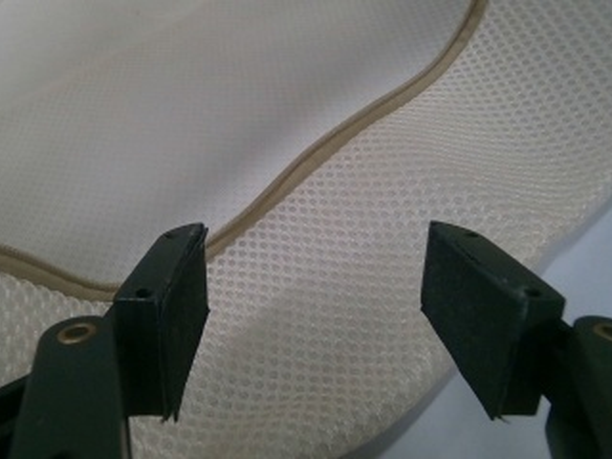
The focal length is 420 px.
So how far away from us is the spot at pixel (440, 280) in this picture (centimetres)? Round it. Tell me briefly.
10 cm from the camera.
What's the camera's distance to the spot at pixel (249, 270) (centimetres)? Round it. Tell me briefly.
14 cm or so.
If you measured from the camera, how much farther would the spot at pixel (599, 201) be than the spot at pixel (169, 391) (centimetres)? Round it. Answer in a sentence.
The gap is 7 cm.
What is the direct line distance between the spot at pixel (169, 391) and the spot at pixel (249, 270) (centimetres)? Round it. Tell me briefly.
Close to 7 cm.
Is the spot at pixel (498, 412) farther from the camera than the spot at pixel (222, 377), or is it the other way around? Tell me briefly.
The spot at pixel (222, 377), I'd say.
